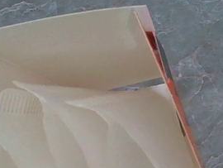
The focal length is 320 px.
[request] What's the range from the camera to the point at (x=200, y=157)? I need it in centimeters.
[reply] 20
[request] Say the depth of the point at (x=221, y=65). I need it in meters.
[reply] 0.21
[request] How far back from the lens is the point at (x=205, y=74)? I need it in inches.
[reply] 8
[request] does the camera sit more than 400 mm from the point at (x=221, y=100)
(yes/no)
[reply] no
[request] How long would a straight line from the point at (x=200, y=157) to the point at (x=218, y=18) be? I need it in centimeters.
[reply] 9
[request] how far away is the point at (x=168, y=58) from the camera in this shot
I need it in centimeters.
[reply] 21
